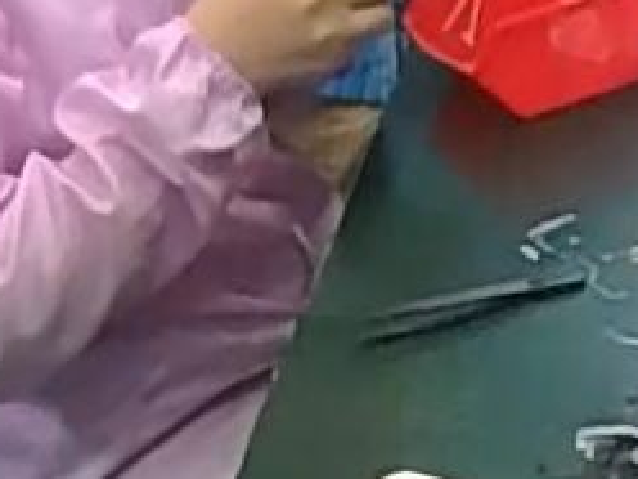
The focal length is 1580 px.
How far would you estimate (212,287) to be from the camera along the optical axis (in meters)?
1.03

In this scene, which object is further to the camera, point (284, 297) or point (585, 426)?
point (284, 297)

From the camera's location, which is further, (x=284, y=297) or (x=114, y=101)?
(x=284, y=297)

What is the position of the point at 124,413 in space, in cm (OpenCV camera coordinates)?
(-12.6, 11.3, 102.1)

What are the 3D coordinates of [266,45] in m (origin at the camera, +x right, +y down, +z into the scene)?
(-0.029, -0.106, 0.869)

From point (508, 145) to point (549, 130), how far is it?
28mm

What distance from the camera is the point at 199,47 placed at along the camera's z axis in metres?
0.89

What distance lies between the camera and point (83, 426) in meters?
1.02

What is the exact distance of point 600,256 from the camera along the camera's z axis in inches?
31.58

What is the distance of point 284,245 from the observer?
3.505 ft

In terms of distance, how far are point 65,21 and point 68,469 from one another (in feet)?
0.95

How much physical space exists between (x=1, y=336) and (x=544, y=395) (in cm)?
33.3

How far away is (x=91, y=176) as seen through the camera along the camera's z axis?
0.88 m

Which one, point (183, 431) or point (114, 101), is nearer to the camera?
point (114, 101)

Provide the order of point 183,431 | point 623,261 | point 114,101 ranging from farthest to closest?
point 183,431, point 114,101, point 623,261

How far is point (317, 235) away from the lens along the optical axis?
1092 millimetres

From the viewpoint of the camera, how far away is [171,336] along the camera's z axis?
102.7 cm

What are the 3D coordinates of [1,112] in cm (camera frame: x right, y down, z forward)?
(-18.1, -7.2, 90.4)

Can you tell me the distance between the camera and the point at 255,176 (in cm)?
106.1

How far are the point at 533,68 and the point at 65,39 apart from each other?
13.17 inches

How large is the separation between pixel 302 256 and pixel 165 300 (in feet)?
0.37

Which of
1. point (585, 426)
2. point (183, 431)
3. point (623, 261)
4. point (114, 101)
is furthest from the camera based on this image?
point (183, 431)

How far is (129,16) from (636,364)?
448 mm
